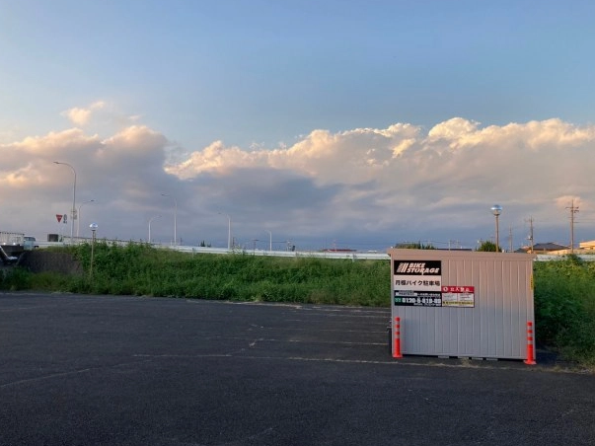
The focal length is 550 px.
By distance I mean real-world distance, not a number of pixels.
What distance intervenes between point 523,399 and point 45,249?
1759 inches

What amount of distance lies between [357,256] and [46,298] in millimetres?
25616

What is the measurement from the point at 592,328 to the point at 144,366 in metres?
11.6

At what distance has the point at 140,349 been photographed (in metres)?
13.6

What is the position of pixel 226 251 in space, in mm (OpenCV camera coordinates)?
(-6209, 2469, 47955)

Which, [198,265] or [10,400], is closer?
[10,400]

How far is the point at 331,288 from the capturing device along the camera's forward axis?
3270 cm

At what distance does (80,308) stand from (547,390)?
65.9 feet

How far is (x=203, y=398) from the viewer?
8.81 m

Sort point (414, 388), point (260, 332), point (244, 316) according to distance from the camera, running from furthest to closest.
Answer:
point (244, 316)
point (260, 332)
point (414, 388)

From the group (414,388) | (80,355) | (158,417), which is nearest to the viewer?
(158,417)

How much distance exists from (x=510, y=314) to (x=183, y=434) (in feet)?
29.8

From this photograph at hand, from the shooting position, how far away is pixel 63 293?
3497cm

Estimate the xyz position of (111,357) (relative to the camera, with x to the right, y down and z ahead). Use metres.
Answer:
(-4.21, 3.04, 12.41)

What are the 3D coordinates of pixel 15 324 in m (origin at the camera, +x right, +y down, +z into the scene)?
(-9.40, 3.37, 18.35)

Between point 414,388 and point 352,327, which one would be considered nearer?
point 414,388

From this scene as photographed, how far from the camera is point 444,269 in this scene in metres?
13.3

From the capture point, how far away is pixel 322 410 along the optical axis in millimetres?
8180

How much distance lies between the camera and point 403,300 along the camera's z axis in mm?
13395

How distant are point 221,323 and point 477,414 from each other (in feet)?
42.0

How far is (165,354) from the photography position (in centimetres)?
1299

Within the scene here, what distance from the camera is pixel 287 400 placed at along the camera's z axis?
8.81 metres

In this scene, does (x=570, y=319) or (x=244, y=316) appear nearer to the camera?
(x=570, y=319)
